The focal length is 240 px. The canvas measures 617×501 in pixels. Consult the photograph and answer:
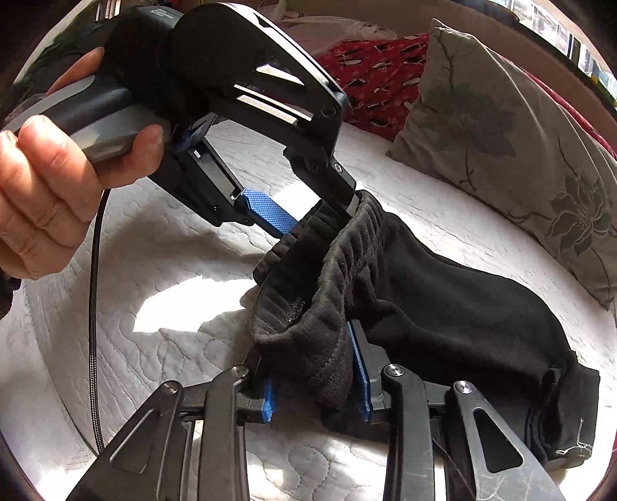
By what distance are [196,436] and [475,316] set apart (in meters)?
0.183

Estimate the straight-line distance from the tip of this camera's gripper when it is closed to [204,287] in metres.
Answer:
0.074

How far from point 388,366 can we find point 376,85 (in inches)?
20.40

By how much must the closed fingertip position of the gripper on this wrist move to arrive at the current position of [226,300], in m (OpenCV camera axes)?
(-0.054, -0.015, 0.005)

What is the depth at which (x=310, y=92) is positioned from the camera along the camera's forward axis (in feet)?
0.245

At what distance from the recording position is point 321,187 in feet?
0.368

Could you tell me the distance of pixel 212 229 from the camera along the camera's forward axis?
0.554 ft

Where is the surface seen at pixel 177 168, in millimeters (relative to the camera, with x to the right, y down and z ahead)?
(-83, -58, 117)

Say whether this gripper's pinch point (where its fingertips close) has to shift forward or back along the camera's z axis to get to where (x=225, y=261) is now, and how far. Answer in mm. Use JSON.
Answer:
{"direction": "forward", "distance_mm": 24}

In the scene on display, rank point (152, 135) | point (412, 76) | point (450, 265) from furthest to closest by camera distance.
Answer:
1. point (412, 76)
2. point (450, 265)
3. point (152, 135)

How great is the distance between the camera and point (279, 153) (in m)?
0.266

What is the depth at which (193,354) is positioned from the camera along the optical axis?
0.111 meters

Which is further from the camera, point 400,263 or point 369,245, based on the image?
point 400,263

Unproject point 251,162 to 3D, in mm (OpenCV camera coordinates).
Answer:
(-71, -114, 240)

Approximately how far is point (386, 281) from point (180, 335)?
13.0cm

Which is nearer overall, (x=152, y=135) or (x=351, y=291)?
(x=152, y=135)

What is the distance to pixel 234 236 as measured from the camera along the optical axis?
16.8 centimetres

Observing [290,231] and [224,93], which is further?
[290,231]

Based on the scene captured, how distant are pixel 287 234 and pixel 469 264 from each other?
0.548 feet

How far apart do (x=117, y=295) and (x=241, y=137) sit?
26.5 centimetres

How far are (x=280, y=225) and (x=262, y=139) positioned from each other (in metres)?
0.218

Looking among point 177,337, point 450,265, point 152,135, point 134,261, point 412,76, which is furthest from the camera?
point 412,76

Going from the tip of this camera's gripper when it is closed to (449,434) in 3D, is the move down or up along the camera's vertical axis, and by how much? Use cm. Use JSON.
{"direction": "down", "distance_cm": 1.9}

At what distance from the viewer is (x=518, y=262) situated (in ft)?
0.680

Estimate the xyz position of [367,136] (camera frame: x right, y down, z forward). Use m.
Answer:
(0.094, -0.230, 0.373)

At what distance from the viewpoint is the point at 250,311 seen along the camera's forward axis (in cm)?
13.3

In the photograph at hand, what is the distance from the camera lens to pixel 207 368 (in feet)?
0.355
